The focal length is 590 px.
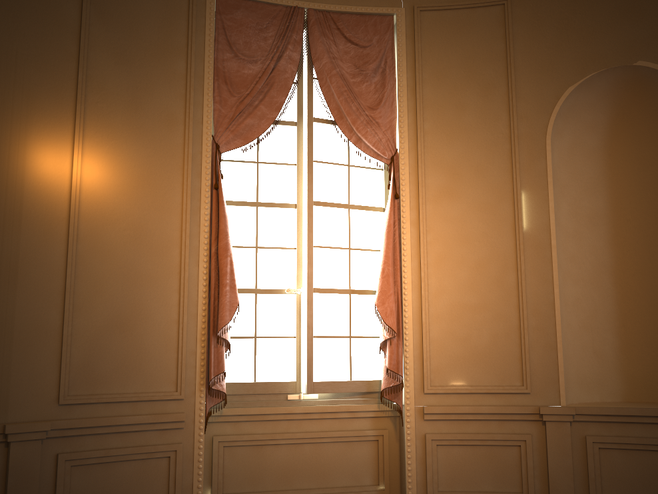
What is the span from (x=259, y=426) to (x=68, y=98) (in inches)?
93.6

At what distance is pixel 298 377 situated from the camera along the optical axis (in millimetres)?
4061

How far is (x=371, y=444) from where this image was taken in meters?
4.08

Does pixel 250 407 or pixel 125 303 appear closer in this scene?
pixel 125 303

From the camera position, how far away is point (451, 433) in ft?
12.6

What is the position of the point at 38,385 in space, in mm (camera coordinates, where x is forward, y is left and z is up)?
(3259, 1583, -754)

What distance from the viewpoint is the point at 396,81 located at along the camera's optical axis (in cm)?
448

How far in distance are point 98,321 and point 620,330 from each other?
3462mm

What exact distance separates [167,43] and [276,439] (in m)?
2.72

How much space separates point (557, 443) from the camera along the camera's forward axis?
366 cm

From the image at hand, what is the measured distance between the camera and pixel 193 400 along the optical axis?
366 cm

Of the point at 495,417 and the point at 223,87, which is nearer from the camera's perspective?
the point at 495,417

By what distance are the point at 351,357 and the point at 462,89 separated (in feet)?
6.82

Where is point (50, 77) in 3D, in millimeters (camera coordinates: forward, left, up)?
(3561, 1621, 985)

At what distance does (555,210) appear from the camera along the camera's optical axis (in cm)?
403

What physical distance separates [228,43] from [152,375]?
2278mm

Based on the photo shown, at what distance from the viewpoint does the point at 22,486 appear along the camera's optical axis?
3091 millimetres

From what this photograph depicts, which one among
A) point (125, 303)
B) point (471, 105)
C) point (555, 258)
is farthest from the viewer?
point (471, 105)

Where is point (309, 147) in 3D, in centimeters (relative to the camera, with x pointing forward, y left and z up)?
(426, 14, 71)

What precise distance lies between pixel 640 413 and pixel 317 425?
6.80 feet

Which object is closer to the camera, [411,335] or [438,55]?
[411,335]

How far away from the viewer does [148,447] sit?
348 cm

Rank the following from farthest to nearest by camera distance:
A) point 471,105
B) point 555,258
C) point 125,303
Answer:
point 471,105, point 555,258, point 125,303
